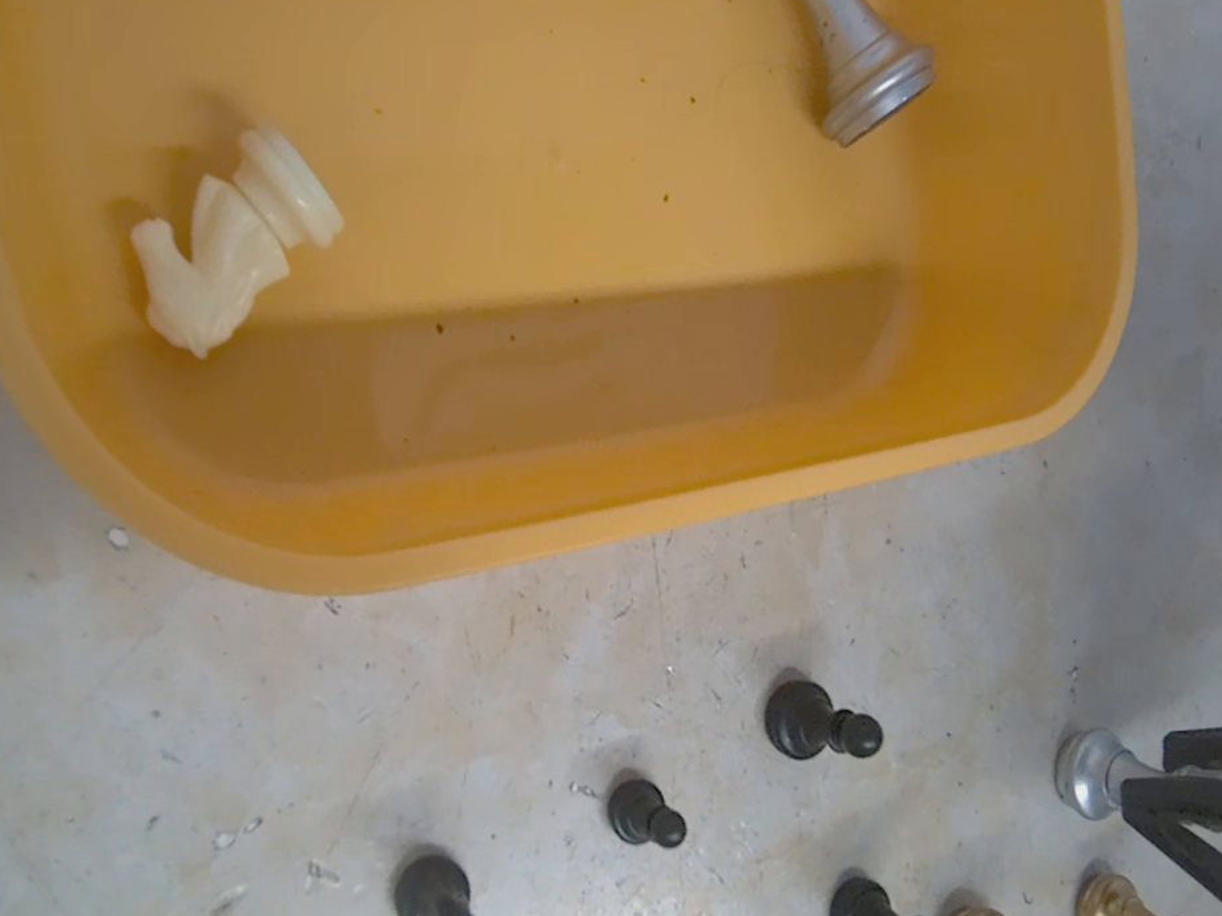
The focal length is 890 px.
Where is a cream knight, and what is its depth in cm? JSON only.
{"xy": [229, 242], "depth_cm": 17.4}
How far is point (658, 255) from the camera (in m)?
0.229
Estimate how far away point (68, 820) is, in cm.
17.9
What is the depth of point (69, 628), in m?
0.178
